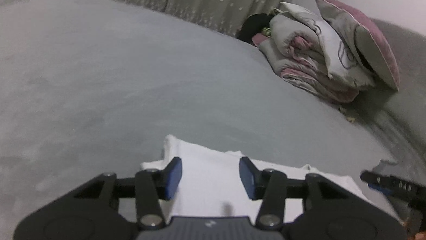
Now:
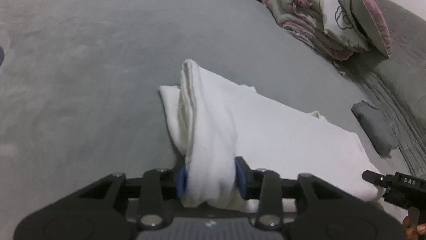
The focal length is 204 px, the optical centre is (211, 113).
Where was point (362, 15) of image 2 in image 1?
[369, 49]
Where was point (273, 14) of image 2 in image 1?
[268, 60]
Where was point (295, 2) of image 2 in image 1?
[293, 44]
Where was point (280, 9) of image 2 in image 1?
[275, 53]
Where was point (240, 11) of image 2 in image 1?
[233, 67]
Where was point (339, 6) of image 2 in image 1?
[341, 41]
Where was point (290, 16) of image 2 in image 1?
[288, 62]
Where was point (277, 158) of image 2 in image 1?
out of view
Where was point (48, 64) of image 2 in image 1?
out of view
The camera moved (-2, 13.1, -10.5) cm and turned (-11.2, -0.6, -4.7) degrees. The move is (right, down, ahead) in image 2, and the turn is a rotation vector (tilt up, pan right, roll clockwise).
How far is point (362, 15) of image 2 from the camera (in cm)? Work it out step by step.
Match in image 1: (369, 49)
Lens distortion: too large to triangulate
Depth ≈ 64.8 cm
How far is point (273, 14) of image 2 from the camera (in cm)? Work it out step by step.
Match in image 1: (268, 60)
Lens distortion: too large to triangulate
Depth ≈ 106.6 cm
